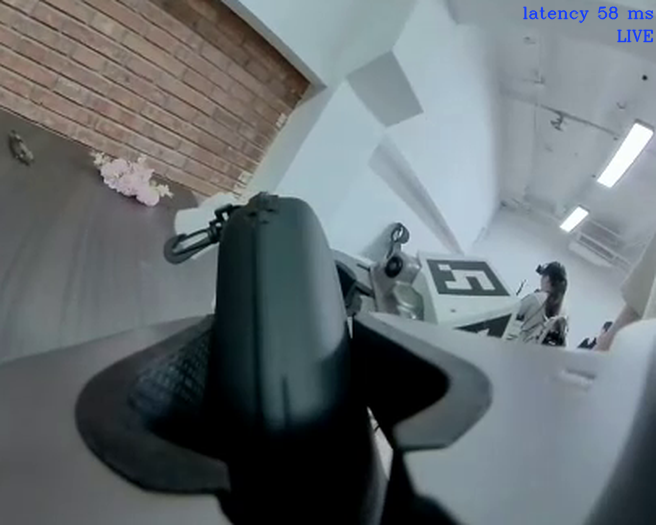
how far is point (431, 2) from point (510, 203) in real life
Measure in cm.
525.8cm.
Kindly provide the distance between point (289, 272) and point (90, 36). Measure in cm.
94.0cm.
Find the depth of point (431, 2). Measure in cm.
64.1cm.
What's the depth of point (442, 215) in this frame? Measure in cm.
252.6cm.
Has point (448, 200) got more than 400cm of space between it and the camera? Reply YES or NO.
NO.
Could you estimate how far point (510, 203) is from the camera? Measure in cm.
463.9cm.
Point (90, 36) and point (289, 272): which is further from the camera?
Point (90, 36).
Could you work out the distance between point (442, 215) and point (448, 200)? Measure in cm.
17.0cm.
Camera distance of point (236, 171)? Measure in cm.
94.5cm.
